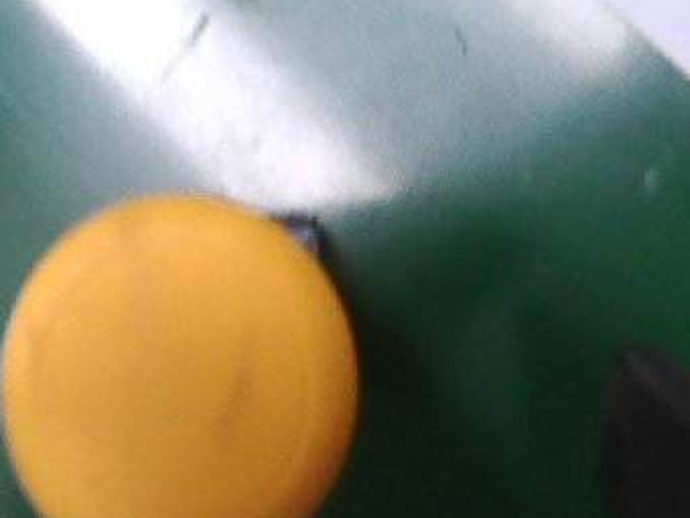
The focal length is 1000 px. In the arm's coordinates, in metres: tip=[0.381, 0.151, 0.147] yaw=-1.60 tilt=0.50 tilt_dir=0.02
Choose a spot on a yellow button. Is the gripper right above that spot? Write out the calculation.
Yellow button: at (179, 364)
Where the gripper would land: (295, 437)
Gap right in the picture: about -0.012 m
Gap up in the picture: about 0.010 m
Picture right, in the arm's axes = (cos(yaw), sin(yaw)) = (cos(-1.60), sin(-1.60)) = (-0.029, -1.000)
Picture up, in the arm's axes = (-sin(yaw), cos(yaw)) = (1.000, -0.029)
Move = gap right * picture right + gap up * picture up = -0.012 * (-0.029, -1.000) + 0.010 * (1.000, -0.029) = (0.010, 0.012) m
Goal = tip + move = (0.381, 0.151) + (0.010, 0.012) = (0.391, 0.163) m
Distance to move = sqrt(0.010^2 + 0.012^2) = 0.016 m
Lined up (within 0.02 m)? 0.016 < 0.02, so yes
